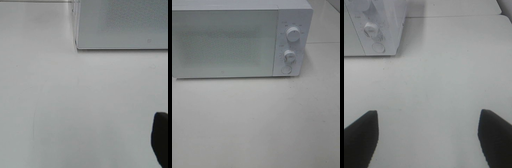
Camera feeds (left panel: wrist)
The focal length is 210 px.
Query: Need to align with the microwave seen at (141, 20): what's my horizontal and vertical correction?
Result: Right: 0.161m / up: 0.040m.
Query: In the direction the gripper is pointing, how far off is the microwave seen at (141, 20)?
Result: 0.392m.
